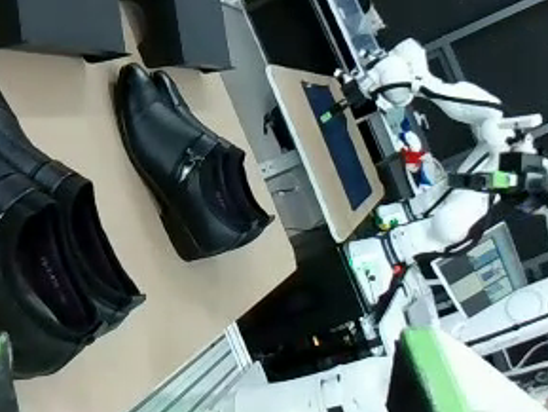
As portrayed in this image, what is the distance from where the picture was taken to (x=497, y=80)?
444.1cm

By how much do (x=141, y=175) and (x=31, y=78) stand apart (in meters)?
0.206

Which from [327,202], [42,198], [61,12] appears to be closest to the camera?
[42,198]

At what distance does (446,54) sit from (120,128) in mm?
4033

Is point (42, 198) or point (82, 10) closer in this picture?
point (42, 198)

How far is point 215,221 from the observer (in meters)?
0.840

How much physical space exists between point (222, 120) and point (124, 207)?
0.458 meters

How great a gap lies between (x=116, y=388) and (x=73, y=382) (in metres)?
0.067

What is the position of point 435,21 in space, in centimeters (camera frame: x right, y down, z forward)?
(111.7, -123.6, 450.4)

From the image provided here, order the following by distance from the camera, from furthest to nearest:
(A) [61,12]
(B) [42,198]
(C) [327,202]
1. (C) [327,202]
2. (A) [61,12]
3. (B) [42,198]

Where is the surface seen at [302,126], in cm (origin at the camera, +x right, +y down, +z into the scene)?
(9.6, -26.2, 227.0)

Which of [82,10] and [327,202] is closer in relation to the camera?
[82,10]

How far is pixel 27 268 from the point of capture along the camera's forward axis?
0.468m

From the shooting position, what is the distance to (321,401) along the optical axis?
3.471 ft

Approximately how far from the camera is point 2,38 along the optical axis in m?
0.603

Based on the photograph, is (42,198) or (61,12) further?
(61,12)

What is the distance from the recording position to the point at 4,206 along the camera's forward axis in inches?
17.89

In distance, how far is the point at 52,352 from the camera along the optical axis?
1.529 ft

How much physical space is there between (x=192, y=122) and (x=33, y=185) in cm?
42.4

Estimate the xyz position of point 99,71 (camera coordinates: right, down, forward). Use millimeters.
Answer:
(-220, -170, 840)

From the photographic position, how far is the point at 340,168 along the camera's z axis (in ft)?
8.241

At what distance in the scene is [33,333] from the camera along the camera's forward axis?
0.456 meters

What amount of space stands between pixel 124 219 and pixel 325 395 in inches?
18.65
